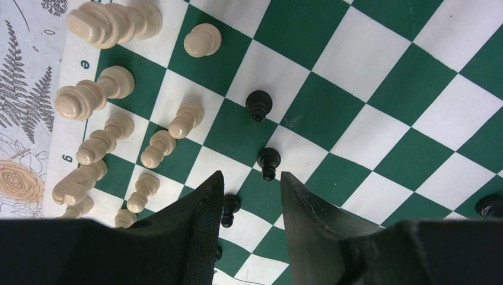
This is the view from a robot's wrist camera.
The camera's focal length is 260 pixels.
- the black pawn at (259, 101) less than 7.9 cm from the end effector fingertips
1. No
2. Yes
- 2. Yes
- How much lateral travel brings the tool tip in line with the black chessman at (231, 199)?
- Left: 1.5 cm
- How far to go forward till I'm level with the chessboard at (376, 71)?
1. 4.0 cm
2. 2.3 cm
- 1. 4.0 cm
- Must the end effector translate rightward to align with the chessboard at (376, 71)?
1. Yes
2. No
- 1. Yes
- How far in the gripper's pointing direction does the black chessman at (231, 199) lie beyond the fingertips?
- 0.7 cm
